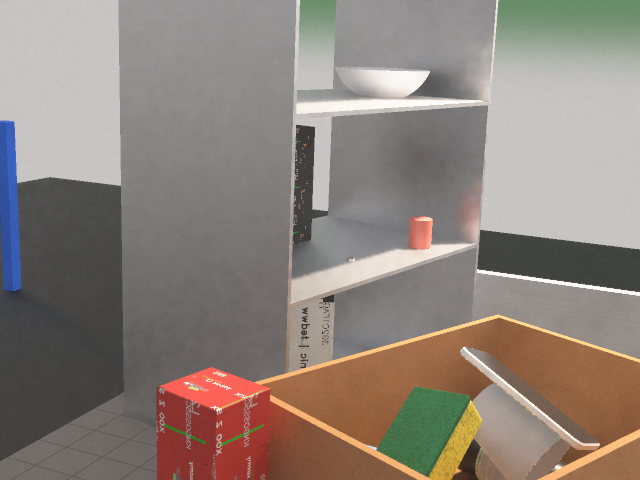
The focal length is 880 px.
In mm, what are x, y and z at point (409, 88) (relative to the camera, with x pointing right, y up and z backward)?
(125, 212, -1225)

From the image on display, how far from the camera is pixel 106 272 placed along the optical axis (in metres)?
4.187

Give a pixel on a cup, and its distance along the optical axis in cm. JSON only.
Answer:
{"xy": [516, 437], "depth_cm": 88.6}

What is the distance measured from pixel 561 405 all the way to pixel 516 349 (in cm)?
8.6

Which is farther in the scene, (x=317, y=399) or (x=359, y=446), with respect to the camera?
(x=317, y=399)

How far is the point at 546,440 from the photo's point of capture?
34.41 inches

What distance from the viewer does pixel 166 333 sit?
3.621 feet

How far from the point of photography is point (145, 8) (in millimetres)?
1037

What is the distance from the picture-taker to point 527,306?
4.580 ft

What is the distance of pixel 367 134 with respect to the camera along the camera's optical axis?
1396 millimetres

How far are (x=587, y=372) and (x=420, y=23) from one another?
581 millimetres

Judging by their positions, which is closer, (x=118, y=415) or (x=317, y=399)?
(x=317, y=399)

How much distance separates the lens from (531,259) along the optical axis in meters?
4.758

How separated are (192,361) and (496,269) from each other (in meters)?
3.598

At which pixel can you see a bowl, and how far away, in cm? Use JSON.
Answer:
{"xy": [382, 81], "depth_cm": 120.2}

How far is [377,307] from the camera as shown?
4.714ft

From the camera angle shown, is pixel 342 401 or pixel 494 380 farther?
pixel 342 401

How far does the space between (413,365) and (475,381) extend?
0.126m

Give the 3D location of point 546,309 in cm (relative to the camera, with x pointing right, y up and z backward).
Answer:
(35.7, -11.0, -138.4)
